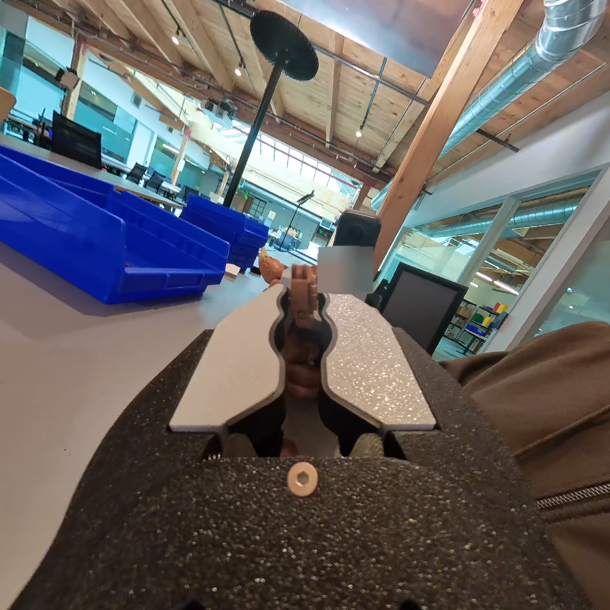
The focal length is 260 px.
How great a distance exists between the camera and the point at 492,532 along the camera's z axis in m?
0.043

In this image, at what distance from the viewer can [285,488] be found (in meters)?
0.049

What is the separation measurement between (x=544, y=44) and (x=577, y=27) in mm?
157

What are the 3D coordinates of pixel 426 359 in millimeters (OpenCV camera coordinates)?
(39, 17, 82)

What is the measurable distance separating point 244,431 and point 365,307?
0.065 meters

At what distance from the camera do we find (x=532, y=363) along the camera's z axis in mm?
312

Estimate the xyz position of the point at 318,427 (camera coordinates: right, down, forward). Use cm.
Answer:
(1.4, 12.7, 26.5)

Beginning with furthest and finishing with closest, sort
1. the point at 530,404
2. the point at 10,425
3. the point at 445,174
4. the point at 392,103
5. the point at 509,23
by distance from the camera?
the point at 445,174 > the point at 392,103 > the point at 509,23 > the point at 530,404 > the point at 10,425

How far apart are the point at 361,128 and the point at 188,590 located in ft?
18.941

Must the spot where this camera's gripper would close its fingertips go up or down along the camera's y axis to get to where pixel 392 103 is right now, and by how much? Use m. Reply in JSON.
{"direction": "up", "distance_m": 2.975}

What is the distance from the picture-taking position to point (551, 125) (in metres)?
2.576

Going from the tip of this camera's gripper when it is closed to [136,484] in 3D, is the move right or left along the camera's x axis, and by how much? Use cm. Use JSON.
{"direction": "left", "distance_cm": 3.4}

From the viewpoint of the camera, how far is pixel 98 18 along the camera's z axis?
4803 mm

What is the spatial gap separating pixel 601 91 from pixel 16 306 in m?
3.777

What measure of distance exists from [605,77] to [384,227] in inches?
93.34

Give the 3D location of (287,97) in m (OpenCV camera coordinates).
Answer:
(-0.336, -3.959, 4.872)

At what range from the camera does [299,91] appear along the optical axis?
4515 millimetres

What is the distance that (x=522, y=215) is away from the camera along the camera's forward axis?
3.256 m

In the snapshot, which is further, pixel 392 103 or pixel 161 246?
pixel 392 103

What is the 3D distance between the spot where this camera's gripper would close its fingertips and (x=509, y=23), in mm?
2406

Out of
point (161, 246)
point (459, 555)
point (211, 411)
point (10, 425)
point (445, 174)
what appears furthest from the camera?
point (445, 174)

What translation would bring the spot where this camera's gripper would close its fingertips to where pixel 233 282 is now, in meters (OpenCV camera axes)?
(-0.177, -0.046, 0.495)

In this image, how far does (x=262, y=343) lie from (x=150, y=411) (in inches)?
1.44

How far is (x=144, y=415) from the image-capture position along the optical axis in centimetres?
6.5

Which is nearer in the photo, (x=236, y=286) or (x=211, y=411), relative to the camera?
(x=211, y=411)

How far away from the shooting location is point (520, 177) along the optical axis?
2.658 m

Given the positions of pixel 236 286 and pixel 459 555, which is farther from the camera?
pixel 236 286
